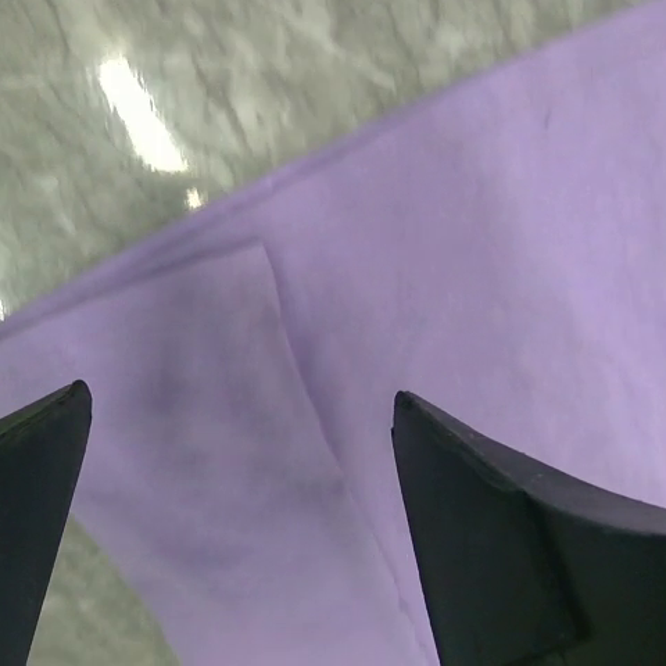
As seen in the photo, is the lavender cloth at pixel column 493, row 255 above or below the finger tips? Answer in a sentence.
The lavender cloth at pixel column 493, row 255 appears above the finger tips in the photo.
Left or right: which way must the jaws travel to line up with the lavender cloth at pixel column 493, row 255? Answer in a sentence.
To center on the lavender cloth at pixel column 493, row 255, the arm must translate right.
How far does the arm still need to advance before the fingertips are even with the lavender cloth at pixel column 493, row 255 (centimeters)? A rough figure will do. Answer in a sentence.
The remaining forward travel before the fingers are even with the lavender cloth at pixel column 493, row 255 is 10 cm.
